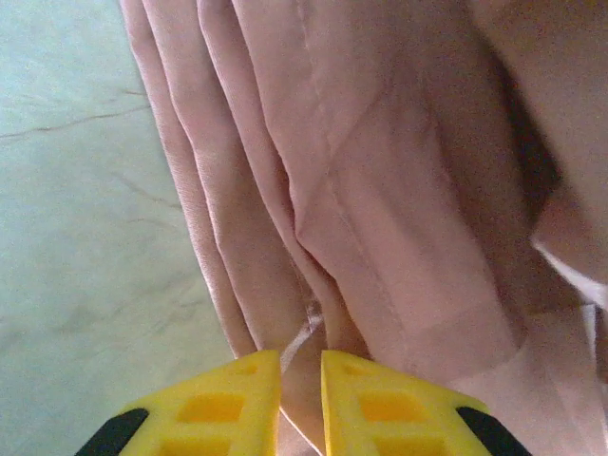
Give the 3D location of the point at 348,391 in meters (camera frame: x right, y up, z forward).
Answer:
(0.009, -0.030, 0.069)

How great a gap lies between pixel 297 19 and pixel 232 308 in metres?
0.065

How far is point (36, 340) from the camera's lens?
70 millimetres

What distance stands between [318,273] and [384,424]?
35mm

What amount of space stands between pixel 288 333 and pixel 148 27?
7.5 centimetres

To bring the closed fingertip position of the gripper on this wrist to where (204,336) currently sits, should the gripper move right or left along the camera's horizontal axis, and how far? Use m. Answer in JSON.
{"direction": "left", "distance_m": 0.023}

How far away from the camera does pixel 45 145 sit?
2.70 inches

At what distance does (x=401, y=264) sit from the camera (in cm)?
8.2

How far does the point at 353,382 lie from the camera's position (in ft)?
0.239

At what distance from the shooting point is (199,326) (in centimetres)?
8.8

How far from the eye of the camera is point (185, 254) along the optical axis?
0.279 ft

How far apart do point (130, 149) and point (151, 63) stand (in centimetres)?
1.9

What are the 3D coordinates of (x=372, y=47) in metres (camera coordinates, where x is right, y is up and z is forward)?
(0.015, 0.036, 0.074)

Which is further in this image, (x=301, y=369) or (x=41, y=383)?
(x=301, y=369)

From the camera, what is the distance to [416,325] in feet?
0.275

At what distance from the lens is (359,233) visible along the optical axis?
0.267ft

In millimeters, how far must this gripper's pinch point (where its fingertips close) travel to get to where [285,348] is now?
8

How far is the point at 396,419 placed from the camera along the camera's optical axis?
2.80 inches

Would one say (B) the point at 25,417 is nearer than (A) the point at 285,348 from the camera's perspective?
Yes

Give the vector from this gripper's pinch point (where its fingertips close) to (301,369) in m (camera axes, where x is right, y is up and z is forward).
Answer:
(0.000, 0.001, -0.001)

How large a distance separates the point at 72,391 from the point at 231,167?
56mm

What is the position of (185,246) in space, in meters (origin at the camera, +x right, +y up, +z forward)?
(-0.026, -0.004, 0.085)

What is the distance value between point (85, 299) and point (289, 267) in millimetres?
43
